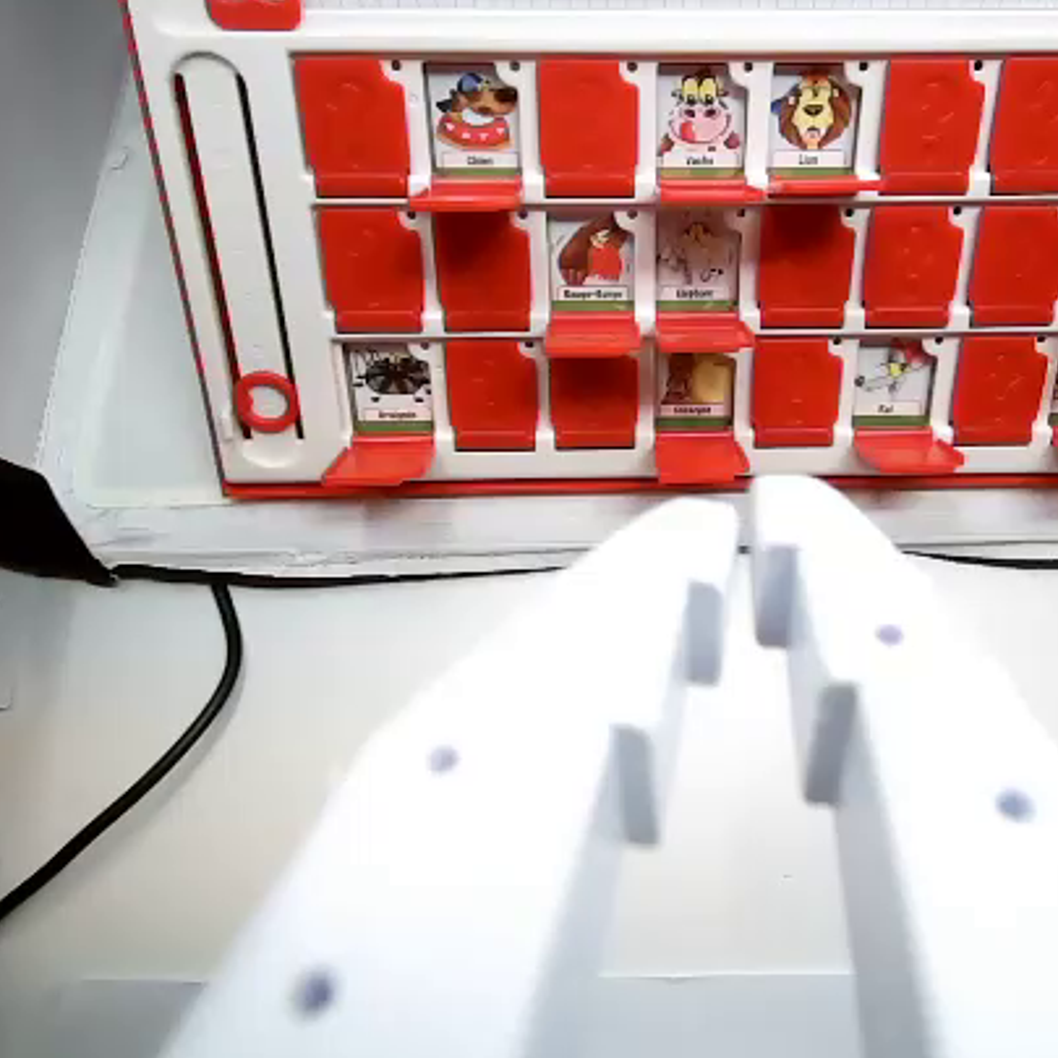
Input: the depth at the animal card seen at (474, 105)? Answer in m.
Output: 0.253 m.
Input: Quick check: width of the animal card seen at (474, 105)? Answer in m.
Output: 0.023 m.
